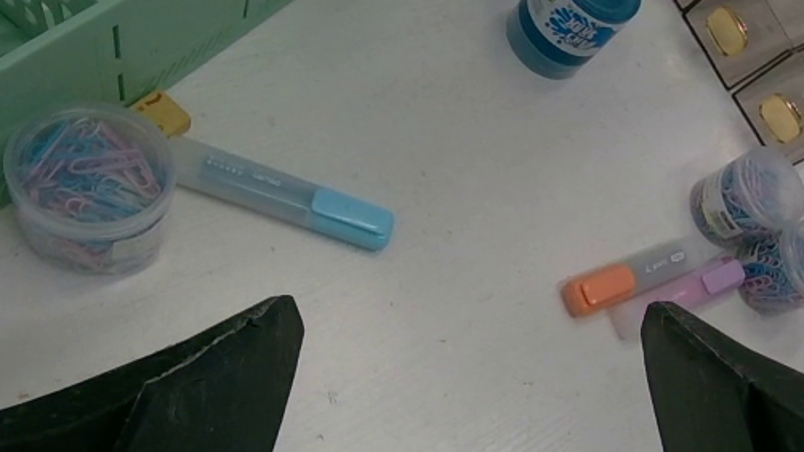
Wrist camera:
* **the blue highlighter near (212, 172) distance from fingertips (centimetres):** 21
